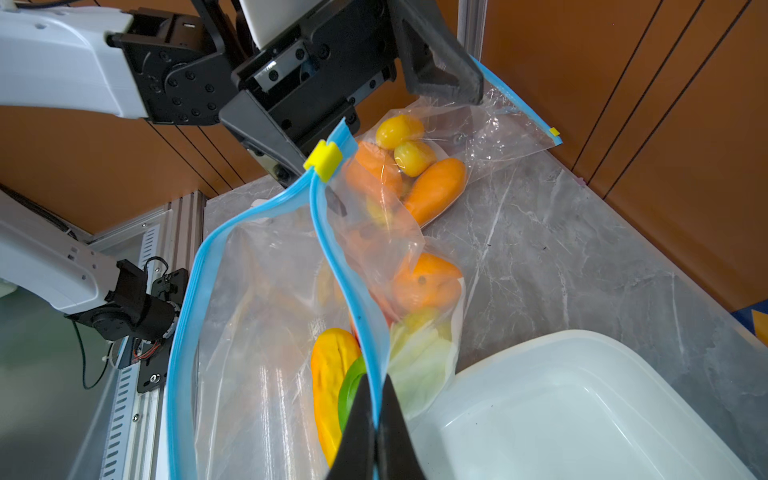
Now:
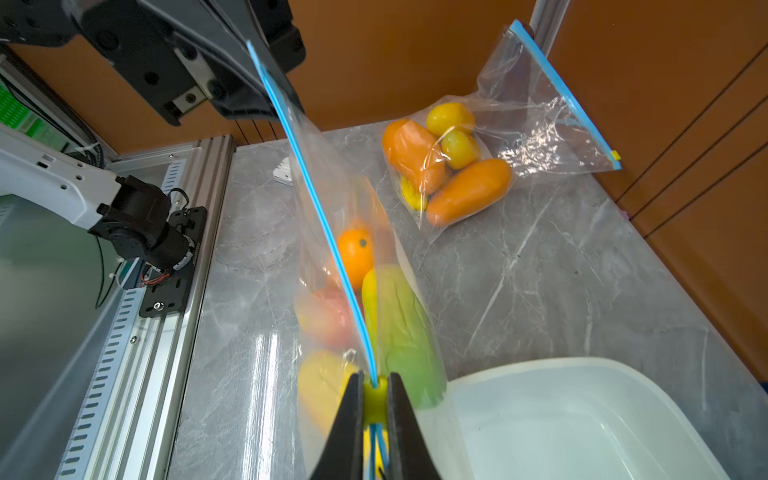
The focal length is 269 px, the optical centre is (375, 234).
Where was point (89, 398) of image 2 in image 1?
out of view
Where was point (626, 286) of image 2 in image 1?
[593, 250]
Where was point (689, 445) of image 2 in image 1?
[663, 393]
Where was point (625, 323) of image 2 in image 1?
[597, 286]
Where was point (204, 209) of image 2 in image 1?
[184, 270]
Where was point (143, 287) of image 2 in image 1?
[137, 363]
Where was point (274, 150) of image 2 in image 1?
[243, 195]
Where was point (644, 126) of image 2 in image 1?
[578, 96]
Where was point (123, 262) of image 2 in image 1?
[112, 343]
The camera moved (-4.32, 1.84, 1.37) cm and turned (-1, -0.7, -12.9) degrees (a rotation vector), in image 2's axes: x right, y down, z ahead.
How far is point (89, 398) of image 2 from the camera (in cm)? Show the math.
Match in image 1: out of view, so can't triangulate
Depth by eye ≈ 37.4 cm
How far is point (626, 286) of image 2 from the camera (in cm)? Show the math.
Match in image 1: (593, 250)
Lens distortion: small
With the camera's turn undone = (593, 250) rotated by (1, 0.7, 12.9) degrees = (589, 294)
Parallax in x = 589 - 626 = -37 px
Pixels from centre = 589 - 375 = 214 px
Depth = (focal length · move right - pixels from centre · move ahead) / parallax = (269 · (-4.32) - 214 · 1.37) / (-37) = (-1162.08 - 293.18) / (-37) = -1455.26 / (-37) = 39.3 cm
